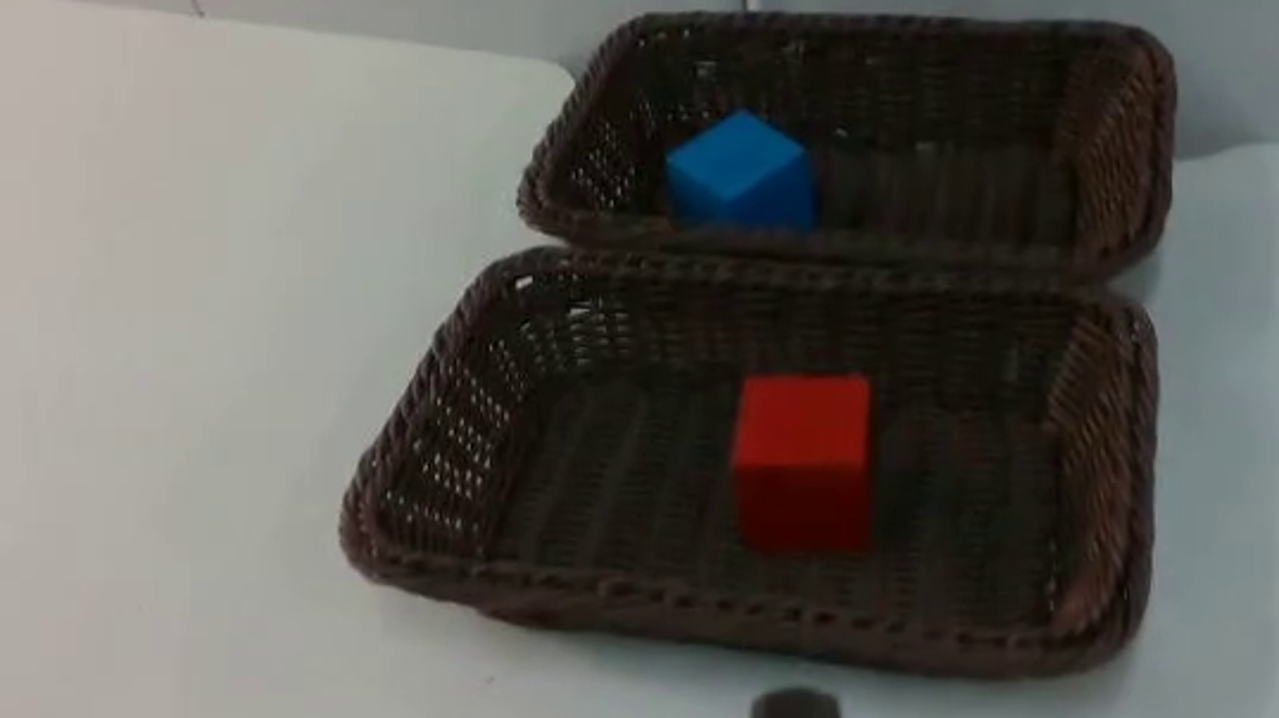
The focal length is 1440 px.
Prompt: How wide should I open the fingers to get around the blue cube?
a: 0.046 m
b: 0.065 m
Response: b

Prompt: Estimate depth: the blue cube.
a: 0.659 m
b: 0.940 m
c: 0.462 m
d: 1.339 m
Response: a

